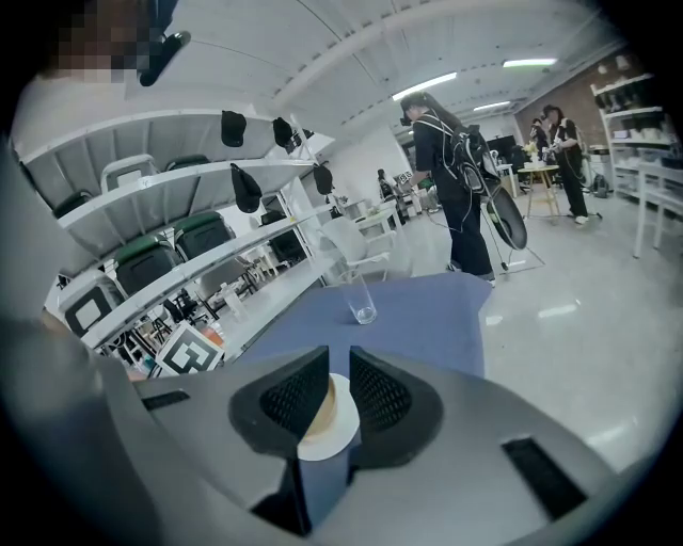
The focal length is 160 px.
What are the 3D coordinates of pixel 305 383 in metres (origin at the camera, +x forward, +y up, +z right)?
(0.079, -0.065, -0.022)

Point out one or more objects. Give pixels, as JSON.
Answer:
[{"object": "saucer", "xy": [326, 432]}]

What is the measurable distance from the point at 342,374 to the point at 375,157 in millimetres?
5354

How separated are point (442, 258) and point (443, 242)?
54.3cm

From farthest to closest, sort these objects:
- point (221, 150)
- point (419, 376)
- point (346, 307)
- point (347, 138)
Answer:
point (347, 138) → point (221, 150) → point (346, 307) → point (419, 376)

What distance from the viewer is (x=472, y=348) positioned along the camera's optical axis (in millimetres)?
206

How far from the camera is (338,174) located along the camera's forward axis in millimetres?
4703

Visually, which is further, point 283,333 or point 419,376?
point 283,333

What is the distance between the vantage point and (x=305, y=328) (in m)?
0.480

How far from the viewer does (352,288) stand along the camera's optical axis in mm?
355

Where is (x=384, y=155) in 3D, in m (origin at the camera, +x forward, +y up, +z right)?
(4.072, 3.366, 1.209)

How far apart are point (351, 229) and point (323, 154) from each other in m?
4.270

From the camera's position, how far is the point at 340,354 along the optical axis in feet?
1.086

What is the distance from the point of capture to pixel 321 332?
0.433 metres

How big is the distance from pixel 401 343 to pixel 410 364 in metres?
0.246

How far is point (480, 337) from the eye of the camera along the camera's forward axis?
21.3 centimetres

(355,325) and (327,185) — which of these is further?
(327,185)

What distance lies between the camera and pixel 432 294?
1.212 ft
